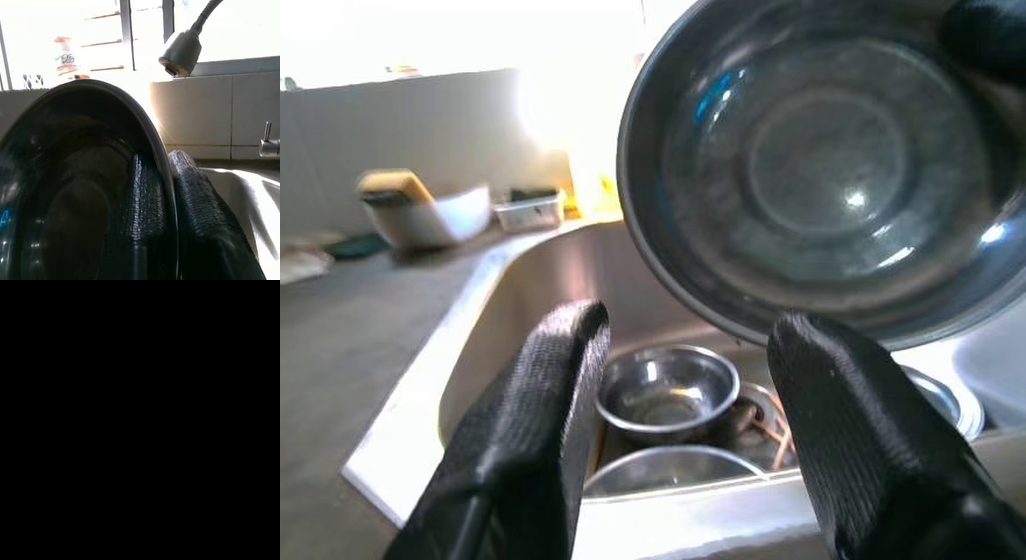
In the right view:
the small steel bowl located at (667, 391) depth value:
57 centimetres
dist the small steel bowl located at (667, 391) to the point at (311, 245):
48 centimetres
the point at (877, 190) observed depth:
18 centimetres
